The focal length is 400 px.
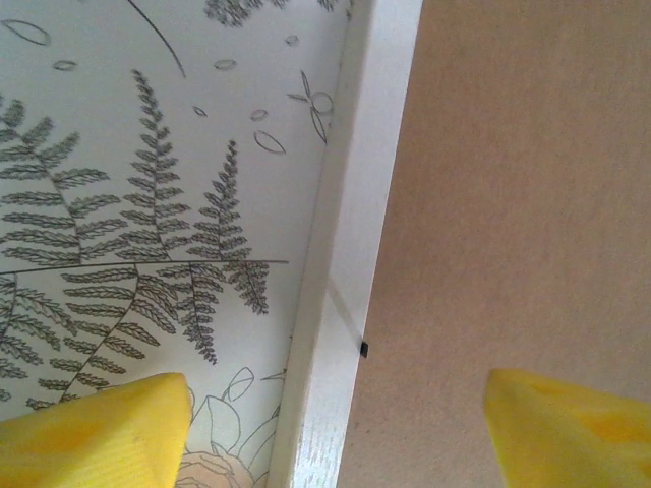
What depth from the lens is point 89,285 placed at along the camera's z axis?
96mm

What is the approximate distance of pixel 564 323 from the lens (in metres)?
0.171

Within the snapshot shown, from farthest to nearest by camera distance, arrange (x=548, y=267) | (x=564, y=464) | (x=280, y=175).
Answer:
(x=548, y=267)
(x=280, y=175)
(x=564, y=464)

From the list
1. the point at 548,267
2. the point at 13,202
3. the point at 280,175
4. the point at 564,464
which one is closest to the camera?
the point at 564,464

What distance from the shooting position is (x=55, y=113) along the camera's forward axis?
0.091 m

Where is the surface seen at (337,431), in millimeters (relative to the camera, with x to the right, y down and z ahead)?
(3, 58, 122)

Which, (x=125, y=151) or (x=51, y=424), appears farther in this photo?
(x=125, y=151)

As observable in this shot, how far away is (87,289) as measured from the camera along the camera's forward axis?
0.096 meters

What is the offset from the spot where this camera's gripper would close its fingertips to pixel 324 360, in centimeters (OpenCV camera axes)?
(-0.3, 0.1, 2.7)

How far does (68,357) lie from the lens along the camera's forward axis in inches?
3.76

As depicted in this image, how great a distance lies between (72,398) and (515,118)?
169 mm

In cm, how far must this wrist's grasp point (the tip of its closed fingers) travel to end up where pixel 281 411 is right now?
3.4

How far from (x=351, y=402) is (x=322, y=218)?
0.059 m

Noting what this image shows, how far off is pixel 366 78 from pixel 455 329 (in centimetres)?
9.3

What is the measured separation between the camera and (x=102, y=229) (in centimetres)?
9.7

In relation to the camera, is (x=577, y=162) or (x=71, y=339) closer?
(x=71, y=339)

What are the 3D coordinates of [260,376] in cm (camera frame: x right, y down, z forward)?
(-2.0, 3.9, 11.6)

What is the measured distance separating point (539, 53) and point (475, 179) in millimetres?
60

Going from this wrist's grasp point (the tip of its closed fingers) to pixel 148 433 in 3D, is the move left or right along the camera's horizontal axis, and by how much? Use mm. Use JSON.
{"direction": "left", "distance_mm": 36}

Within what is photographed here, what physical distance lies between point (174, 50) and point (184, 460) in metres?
0.109

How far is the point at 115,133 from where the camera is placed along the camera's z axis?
96 mm

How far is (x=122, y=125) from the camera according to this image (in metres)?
0.097

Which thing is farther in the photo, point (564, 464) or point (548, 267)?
point (548, 267)

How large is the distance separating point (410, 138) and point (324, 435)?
0.324 feet

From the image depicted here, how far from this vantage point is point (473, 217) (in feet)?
0.478

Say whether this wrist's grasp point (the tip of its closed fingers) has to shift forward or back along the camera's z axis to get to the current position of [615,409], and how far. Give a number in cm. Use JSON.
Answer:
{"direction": "back", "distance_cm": 2.4}

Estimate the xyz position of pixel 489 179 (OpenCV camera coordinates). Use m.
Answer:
(0.060, -0.024, 0.148)
